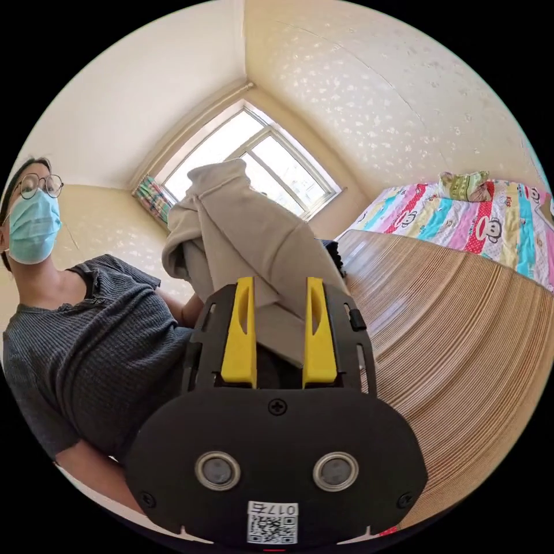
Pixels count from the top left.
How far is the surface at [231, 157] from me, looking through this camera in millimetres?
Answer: 1893
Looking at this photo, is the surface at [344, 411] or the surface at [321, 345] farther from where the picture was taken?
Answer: surface at [321, 345]
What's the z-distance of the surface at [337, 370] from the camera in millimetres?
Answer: 61
